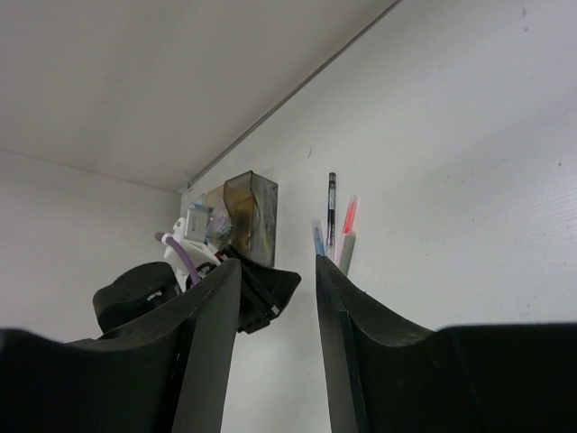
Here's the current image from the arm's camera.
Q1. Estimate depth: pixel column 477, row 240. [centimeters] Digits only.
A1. 35.2

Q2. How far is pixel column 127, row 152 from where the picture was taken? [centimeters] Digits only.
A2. 84.5

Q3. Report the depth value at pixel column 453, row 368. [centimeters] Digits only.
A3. 3.2

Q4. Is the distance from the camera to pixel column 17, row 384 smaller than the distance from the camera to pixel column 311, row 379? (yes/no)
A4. Yes

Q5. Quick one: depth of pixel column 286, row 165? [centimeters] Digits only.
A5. 63.3

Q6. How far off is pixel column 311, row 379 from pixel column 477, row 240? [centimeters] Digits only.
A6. 28.2

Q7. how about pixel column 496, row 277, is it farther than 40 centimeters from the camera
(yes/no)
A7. No

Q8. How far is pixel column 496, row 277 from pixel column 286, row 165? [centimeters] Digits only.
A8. 39.2

